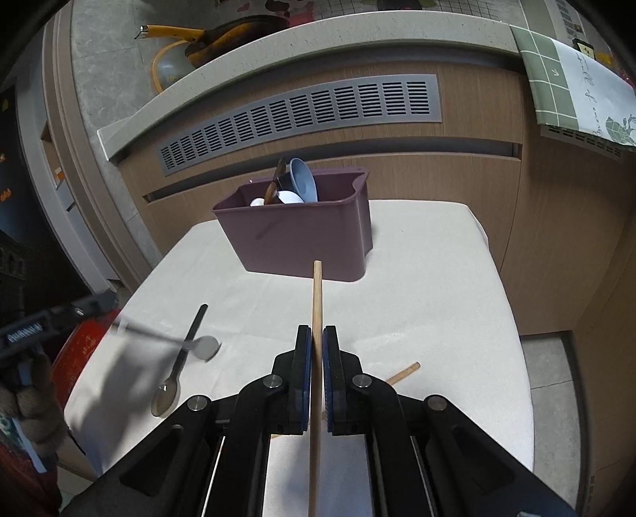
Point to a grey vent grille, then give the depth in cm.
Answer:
[302, 115], 34.5 cm

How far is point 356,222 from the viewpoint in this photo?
9.28 inches

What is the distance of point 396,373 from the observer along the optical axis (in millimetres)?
186

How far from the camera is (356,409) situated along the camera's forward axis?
71mm

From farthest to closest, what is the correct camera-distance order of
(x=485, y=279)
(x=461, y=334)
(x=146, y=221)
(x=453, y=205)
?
(x=146, y=221), (x=453, y=205), (x=485, y=279), (x=461, y=334)

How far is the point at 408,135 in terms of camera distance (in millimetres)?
325

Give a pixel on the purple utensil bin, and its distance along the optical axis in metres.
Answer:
(302, 243), 0.266 metres

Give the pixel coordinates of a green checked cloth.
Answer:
(572, 80)

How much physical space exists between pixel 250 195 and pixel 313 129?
15.4 centimetres

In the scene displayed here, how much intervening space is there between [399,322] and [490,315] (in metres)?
0.098

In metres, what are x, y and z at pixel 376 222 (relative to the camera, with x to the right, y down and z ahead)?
(0.092, -0.072, 0.367)

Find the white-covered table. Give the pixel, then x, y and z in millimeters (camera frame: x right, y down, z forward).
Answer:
[437,302], at (125, 34, 229)

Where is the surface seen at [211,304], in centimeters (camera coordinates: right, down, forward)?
(-14.3, 4.7, 31.0)

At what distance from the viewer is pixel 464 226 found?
31.3cm

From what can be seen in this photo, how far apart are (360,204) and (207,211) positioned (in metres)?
0.423

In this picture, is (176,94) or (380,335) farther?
(176,94)

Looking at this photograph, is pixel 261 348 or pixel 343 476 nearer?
pixel 343 476

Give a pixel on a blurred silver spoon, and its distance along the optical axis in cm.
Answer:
(199,345), 25.7 cm

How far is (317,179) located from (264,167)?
0.198 metres

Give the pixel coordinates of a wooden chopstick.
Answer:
[317, 294]

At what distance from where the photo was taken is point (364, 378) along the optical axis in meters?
0.081

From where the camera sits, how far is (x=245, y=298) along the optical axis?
0.303 metres

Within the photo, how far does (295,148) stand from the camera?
389 mm
